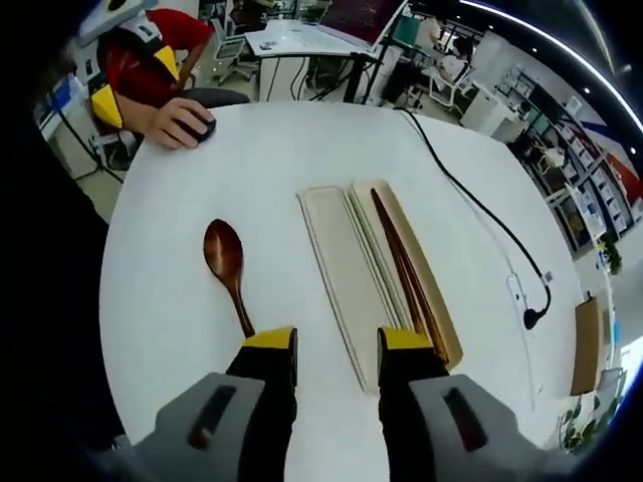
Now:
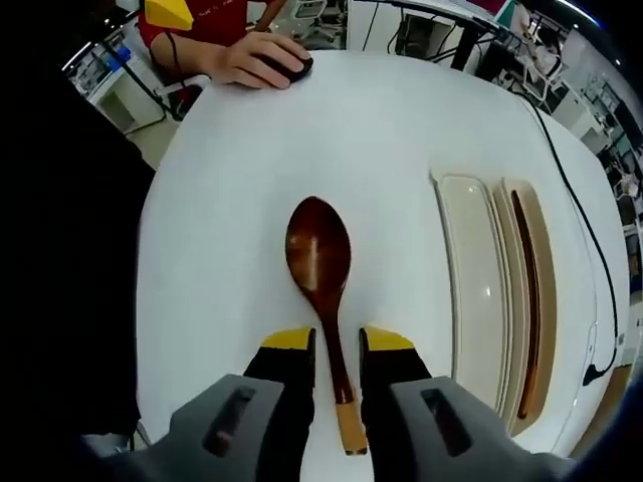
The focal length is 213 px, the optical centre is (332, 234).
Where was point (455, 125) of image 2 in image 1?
[322, 152]
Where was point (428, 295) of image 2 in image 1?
[299, 271]
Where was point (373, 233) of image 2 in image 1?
[256, 238]
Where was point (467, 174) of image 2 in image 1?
[327, 186]
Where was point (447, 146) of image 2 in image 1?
[312, 170]
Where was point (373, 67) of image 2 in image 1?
[263, 118]
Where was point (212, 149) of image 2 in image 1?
[151, 197]
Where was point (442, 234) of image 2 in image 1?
[305, 230]
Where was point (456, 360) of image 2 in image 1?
[337, 315]
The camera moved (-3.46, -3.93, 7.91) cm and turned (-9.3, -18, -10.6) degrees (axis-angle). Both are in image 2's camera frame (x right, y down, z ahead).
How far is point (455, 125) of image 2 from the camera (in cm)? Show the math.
Match in image 1: (322, 152)
Lens distortion: too large to triangulate
Estimated depth ≈ 18.5 cm
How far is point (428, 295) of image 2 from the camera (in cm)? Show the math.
Match in image 1: (299, 271)
Lens distortion: too large to triangulate
Estimated depth ≈ 12.9 cm
